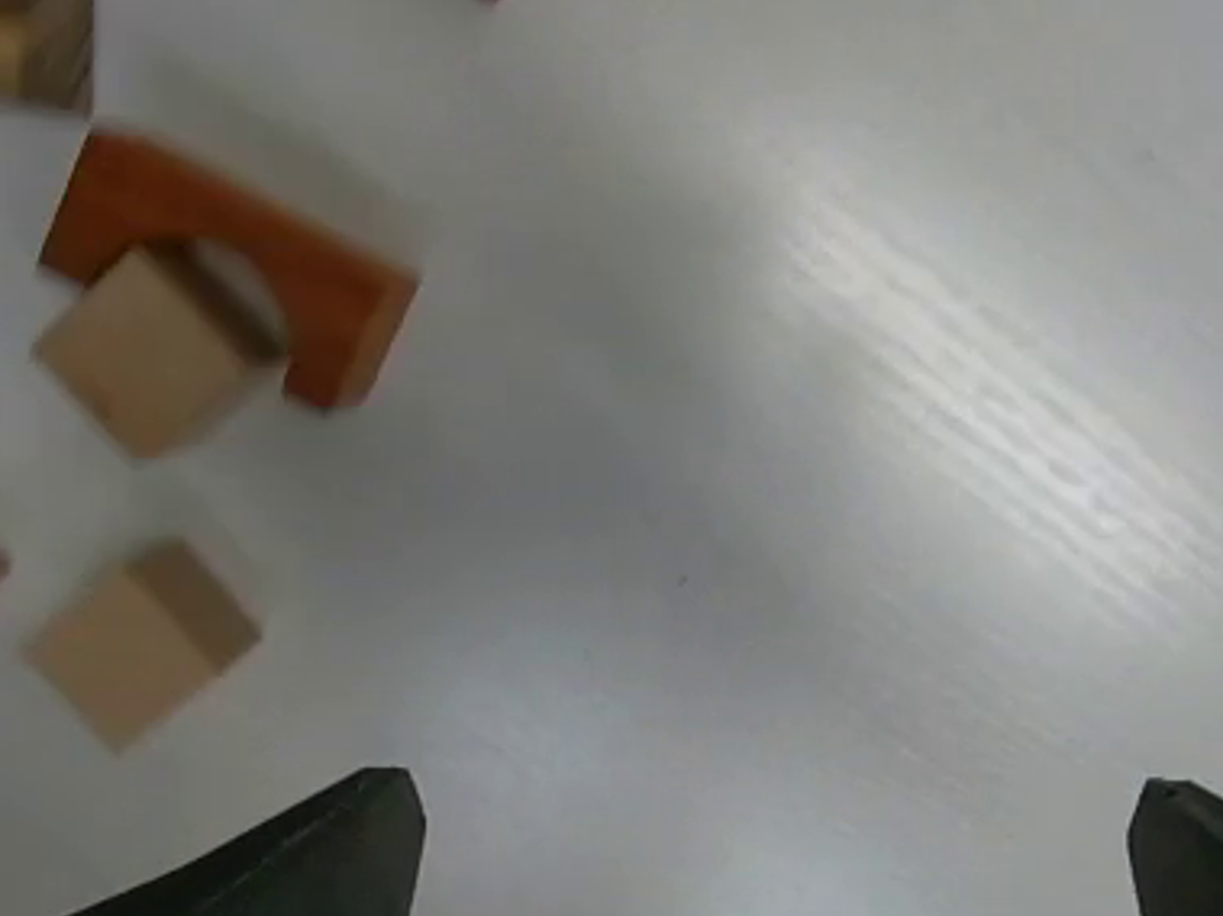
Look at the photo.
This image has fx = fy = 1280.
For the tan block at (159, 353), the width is 36mm.
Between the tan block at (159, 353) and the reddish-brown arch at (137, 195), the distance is 30mm.
